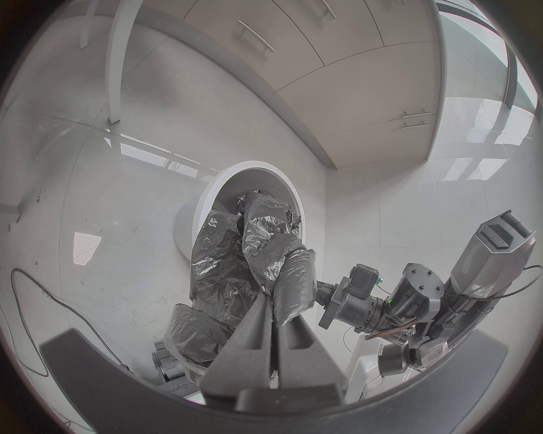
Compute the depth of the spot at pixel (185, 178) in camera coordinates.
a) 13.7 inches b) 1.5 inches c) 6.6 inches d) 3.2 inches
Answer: a) 13.7 inches
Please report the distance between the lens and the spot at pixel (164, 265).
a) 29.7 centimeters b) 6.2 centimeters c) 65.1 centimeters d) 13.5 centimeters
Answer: a) 29.7 centimeters
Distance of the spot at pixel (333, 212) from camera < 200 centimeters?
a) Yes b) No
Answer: a) Yes
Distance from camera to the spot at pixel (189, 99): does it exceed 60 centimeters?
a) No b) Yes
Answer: a) No
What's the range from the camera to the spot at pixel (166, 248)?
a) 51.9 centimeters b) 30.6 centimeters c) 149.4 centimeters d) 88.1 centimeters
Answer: b) 30.6 centimeters
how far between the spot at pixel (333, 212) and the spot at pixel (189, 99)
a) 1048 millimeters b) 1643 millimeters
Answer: a) 1048 millimeters
